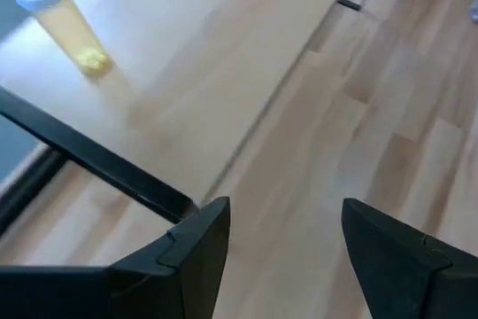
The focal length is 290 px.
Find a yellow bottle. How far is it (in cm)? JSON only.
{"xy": [57, 14], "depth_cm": 16.2}
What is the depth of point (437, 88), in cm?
39.0
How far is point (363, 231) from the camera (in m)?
0.087
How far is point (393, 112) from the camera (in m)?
0.373
